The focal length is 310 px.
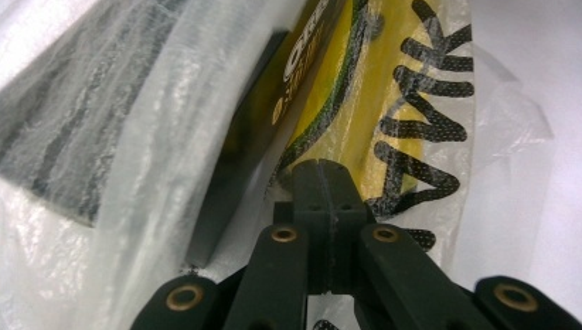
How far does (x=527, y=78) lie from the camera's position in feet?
0.500

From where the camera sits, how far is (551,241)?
0.399 feet

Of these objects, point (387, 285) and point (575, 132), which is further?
point (575, 132)

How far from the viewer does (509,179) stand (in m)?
0.130

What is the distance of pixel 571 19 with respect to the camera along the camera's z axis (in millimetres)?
171

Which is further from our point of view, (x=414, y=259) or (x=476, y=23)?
(x=476, y=23)

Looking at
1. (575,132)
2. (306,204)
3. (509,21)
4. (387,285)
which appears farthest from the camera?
(509,21)

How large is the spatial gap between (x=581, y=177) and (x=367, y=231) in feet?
0.402

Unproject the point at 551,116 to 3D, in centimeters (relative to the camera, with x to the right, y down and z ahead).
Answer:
(12.2, -2.3, 14.5)

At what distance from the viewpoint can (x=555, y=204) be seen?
0.128m

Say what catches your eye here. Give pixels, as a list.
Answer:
- flat dark packet [228,159]

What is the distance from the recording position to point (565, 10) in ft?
0.567

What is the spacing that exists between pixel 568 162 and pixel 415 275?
0.125 m

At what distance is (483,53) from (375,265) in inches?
5.68

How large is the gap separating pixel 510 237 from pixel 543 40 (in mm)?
114

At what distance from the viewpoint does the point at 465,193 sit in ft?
0.398

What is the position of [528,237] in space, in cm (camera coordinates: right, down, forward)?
(9.4, 2.9, 12.1)

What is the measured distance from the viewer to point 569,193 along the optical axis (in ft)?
0.427
